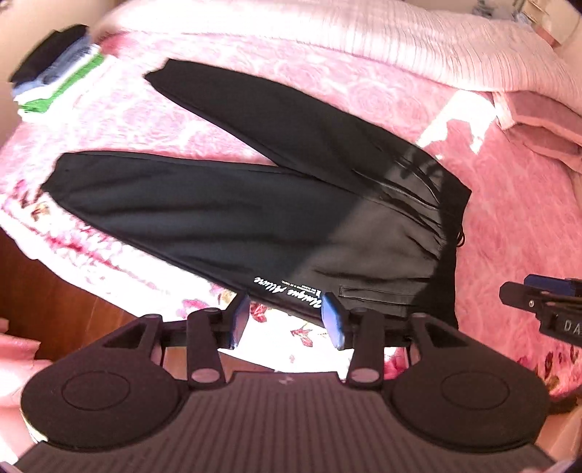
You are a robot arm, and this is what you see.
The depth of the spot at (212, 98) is 23 in.
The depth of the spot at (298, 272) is 16 in.
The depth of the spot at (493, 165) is 23 in.
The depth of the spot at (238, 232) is 17 in.
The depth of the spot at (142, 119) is 22 in.
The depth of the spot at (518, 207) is 21 in.
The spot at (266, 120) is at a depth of 21 in.
